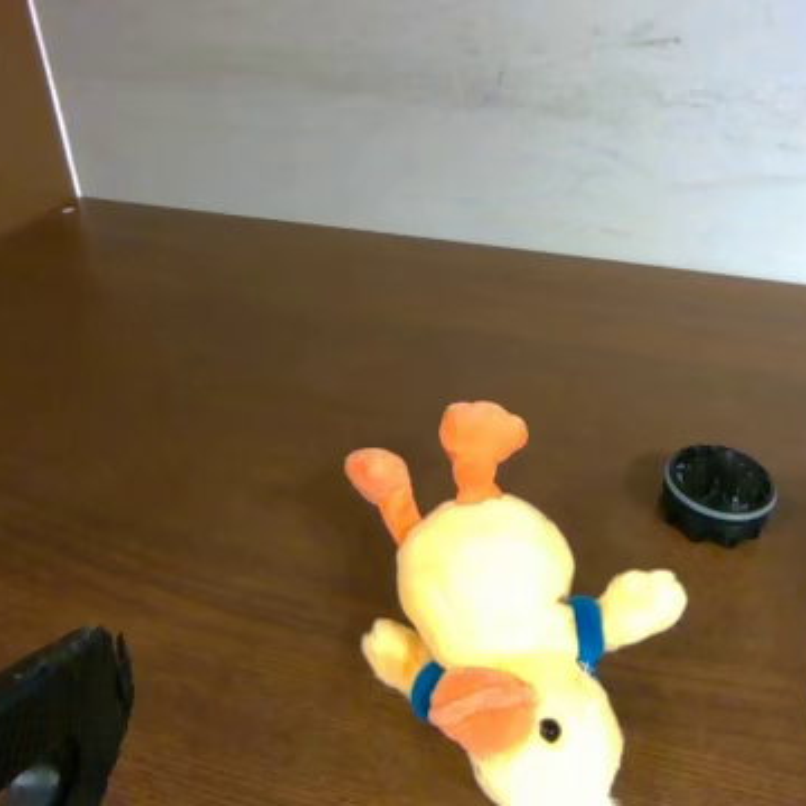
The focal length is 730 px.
Prompt: Could you tell me the width of the small black round cap?
A) 9 cm
B) 3 cm
C) 14 cm
D) 5 cm
Response: D

Prompt: How far is the small black round cap seen at (722, 493) from the yellow plush duck seen at (491, 668)?
A) 33 cm
B) 17 cm
Response: B

Prompt: Depth reading at the yellow plush duck?
A) 57 cm
B) 23 cm
C) 15 cm
D) 36 cm
Response: B

